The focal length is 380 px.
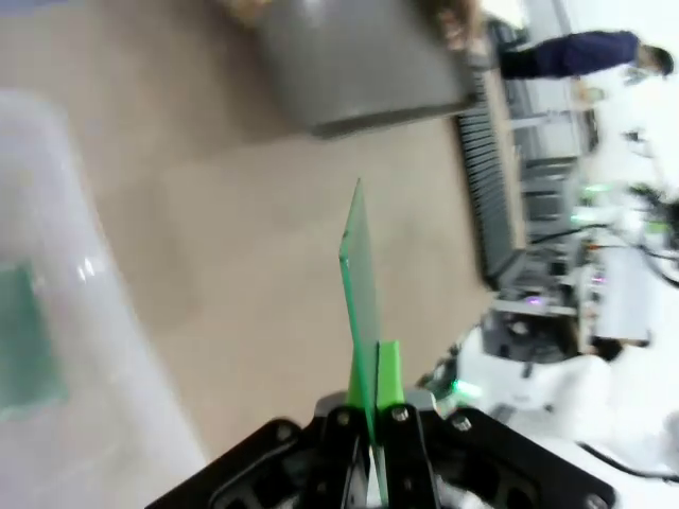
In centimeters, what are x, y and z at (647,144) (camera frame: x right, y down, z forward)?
(285.5, -107.1, 263.9)

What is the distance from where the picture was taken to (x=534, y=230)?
2.301 metres

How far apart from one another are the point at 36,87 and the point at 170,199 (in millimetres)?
161

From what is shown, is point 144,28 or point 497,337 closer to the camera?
point 144,28

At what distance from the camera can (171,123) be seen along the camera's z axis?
0.310m

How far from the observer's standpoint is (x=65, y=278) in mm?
252

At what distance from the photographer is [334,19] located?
14.24 inches

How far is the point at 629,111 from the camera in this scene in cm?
267.0

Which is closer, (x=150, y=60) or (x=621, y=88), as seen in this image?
(x=150, y=60)

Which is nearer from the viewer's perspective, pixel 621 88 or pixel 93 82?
pixel 93 82

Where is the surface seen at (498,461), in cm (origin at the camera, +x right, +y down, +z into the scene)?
(5.0, 6.4, 10.4)

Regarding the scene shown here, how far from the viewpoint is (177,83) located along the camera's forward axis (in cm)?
31.0

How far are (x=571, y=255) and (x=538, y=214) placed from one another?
14.71 inches

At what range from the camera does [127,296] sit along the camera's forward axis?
0.293 m

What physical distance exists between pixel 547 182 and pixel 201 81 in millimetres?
2317

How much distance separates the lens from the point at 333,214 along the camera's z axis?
18.10 inches

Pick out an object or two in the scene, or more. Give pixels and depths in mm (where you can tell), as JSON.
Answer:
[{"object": "tub", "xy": [64, 319], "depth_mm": 252}, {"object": "board", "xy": [360, 287]}]

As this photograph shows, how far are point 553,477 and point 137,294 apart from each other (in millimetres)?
319
